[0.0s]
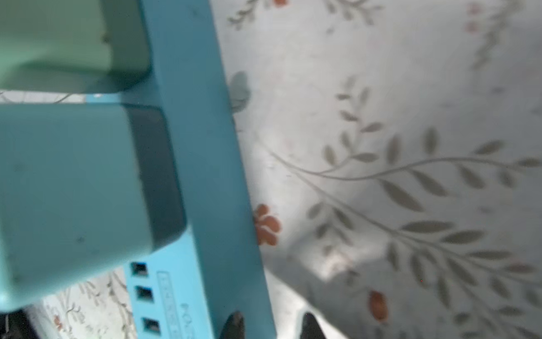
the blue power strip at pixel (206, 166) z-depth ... 0.097 m.
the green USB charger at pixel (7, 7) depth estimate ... 0.060 m.
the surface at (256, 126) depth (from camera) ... 0.107 m.
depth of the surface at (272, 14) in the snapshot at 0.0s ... 0.097 m.
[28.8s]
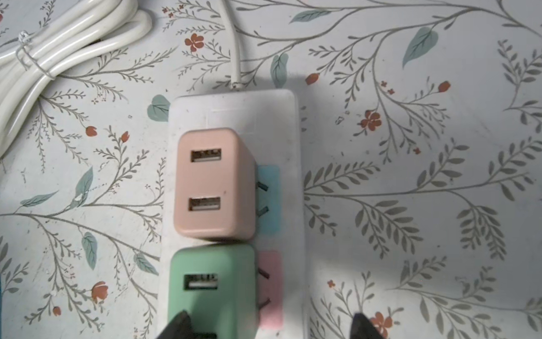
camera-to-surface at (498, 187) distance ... 0.164 m.
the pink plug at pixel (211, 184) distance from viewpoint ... 0.107 m.
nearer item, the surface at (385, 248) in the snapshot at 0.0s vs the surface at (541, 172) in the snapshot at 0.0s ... The surface at (541, 172) in the snapshot at 0.0s.
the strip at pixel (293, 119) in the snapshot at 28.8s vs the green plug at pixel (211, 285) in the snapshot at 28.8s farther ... The strip.
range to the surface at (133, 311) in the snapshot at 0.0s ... 0.111 m.
